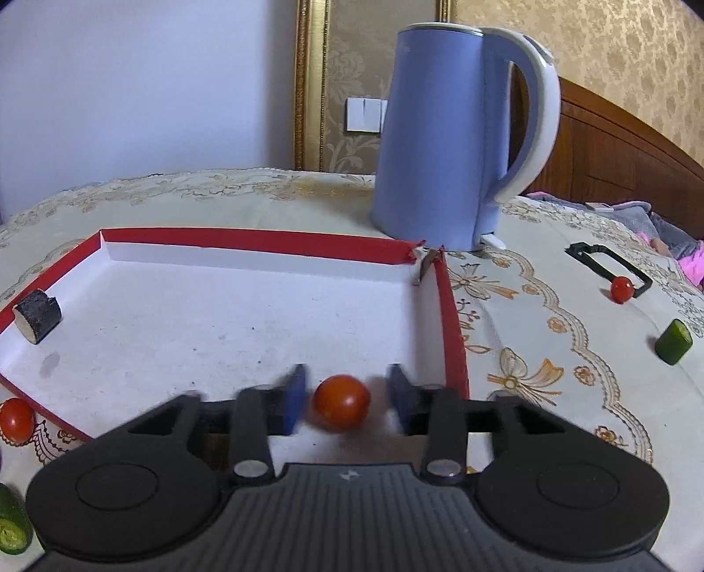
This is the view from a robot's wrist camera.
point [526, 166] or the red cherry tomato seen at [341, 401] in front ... The red cherry tomato seen at [341, 401].
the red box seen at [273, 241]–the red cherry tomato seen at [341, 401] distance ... 15.5 centimetres.
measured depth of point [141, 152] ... 76.5 centimetres.
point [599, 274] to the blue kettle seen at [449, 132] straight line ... 24.1 centimetres.
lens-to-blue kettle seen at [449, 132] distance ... 26.5 centimetres.
